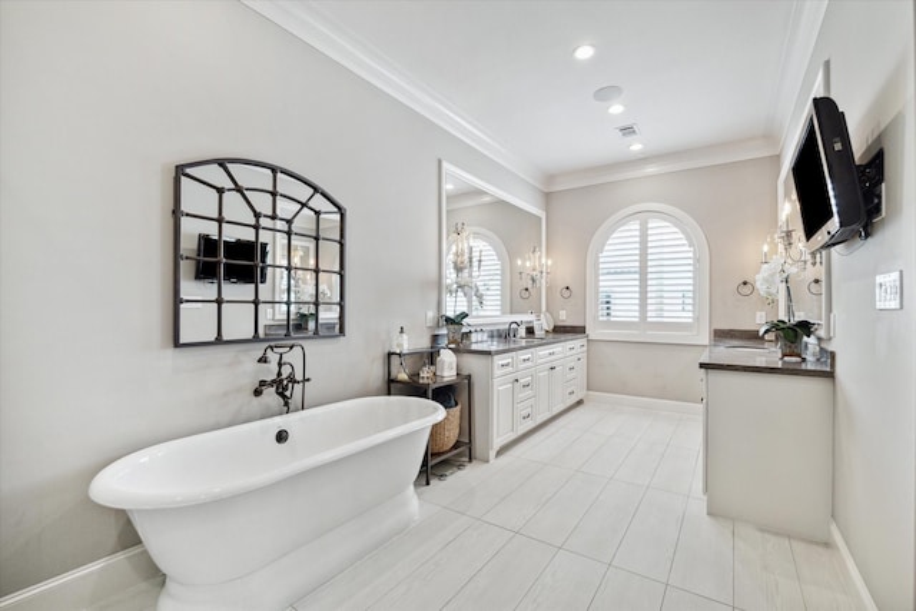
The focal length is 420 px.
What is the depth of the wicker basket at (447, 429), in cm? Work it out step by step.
Endpoints: (459, 404), (431, 454)
Real size: about 42.6 cm
Size in pixels = sqrt((459 - 431)^2 + (454 - 404)^2) = 57 px
Depth = focal length * real size / size in pixels = 420 * 42.6 / 57 = 313.9 cm
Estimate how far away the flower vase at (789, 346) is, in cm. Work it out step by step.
Endpoints: (797, 334), (797, 362)
Real size: about 17.4 cm
Size in pixels = 362 - 334 = 28 px
Depth = focal length * real size / size in pixels = 420 * 17.4 / 28 = 261.0 cm
